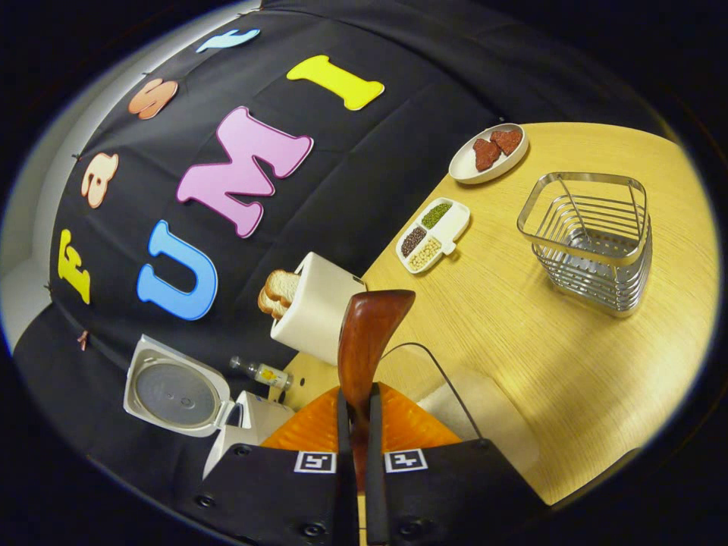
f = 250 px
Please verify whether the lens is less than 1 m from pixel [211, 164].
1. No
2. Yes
2
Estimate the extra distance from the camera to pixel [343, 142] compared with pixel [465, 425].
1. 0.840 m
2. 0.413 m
2
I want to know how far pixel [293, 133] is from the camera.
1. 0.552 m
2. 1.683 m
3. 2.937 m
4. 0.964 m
1
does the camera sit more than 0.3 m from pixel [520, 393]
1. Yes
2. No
2
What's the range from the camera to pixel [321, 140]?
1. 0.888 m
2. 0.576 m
2
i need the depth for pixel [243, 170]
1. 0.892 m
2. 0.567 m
2
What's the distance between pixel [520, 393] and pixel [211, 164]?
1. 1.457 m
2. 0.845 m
2
